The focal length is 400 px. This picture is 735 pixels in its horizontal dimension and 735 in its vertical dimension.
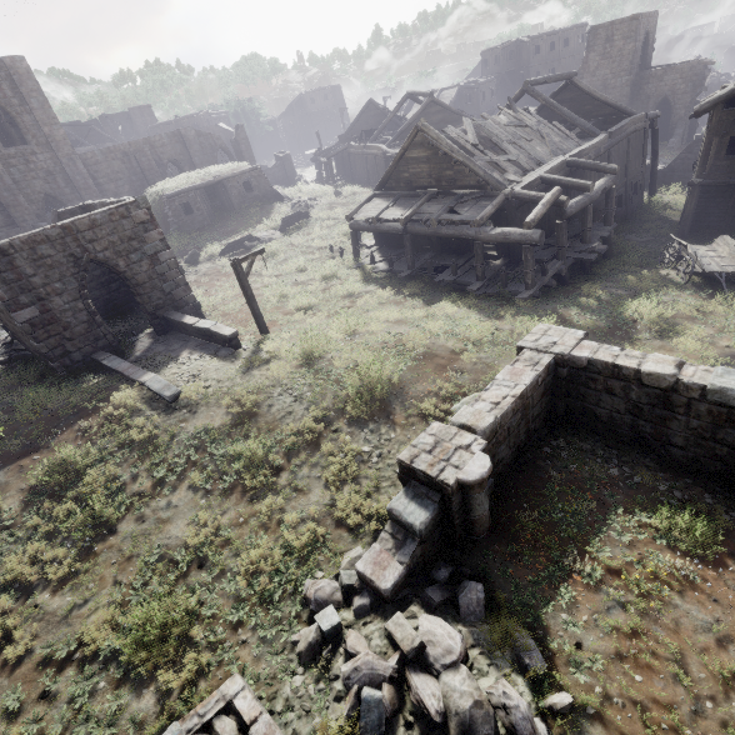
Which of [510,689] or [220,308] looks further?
[220,308]

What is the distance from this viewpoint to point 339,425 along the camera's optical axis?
37.8 feet

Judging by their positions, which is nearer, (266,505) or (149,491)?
(266,505)

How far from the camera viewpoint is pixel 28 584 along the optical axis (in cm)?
856

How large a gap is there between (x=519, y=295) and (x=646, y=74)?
3872cm

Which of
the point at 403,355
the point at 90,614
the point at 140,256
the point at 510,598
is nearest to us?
the point at 510,598

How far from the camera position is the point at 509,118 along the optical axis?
21027 mm

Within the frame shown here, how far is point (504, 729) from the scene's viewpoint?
5.50m

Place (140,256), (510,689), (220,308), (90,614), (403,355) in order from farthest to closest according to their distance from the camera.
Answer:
(220,308) > (140,256) > (403,355) > (90,614) > (510,689)

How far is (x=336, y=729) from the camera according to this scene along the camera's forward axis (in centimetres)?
572

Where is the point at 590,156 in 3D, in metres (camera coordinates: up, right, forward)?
(10.99, 11.67, 20.49)

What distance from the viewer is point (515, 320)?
14.6 metres

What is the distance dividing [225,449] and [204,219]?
25.2 meters

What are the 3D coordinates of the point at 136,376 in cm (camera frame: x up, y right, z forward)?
(-31, -758, 1344)

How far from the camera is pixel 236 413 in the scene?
39.0 ft

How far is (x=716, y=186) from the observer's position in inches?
819

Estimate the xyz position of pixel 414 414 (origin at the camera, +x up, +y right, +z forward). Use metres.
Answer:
(-1.37, 1.38, 11.60)

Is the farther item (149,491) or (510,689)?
(149,491)

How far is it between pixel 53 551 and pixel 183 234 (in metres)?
25.1

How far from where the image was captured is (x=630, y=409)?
917 centimetres

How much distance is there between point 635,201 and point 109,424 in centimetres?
3130

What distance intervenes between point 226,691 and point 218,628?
1.38m

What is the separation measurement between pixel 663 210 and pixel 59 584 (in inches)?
1358
